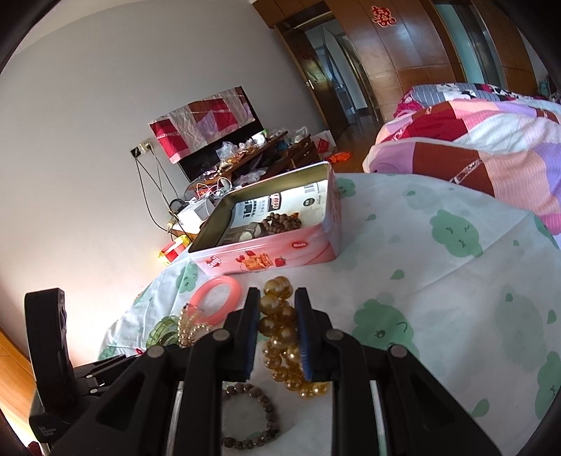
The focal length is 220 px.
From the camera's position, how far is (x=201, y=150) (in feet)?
4.633

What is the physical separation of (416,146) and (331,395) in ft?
1.609

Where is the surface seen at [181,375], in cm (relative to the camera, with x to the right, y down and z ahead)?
(-3.4, 5.0, 6.2)

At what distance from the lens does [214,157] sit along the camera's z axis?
150.1 centimetres

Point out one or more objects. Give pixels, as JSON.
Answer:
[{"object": "brown bead bracelet", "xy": [252, 417]}, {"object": "bed", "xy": [473, 150]}]

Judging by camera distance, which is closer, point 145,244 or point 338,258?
point 338,258

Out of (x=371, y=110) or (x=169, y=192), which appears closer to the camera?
(x=169, y=192)

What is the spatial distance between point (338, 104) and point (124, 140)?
3270mm

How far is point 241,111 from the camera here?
5.255ft

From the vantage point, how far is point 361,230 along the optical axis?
22.4 cm

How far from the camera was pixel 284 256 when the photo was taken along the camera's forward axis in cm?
22.8

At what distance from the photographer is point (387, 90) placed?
1.940 m

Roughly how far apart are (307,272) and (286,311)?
11.4 cm

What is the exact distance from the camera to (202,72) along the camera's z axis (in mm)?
1435

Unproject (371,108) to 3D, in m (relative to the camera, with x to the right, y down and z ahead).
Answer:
(1.683, -2.243, 2.905)

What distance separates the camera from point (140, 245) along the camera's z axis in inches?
50.67

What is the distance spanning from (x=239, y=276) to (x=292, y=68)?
3123mm

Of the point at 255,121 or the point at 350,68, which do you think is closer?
the point at 255,121
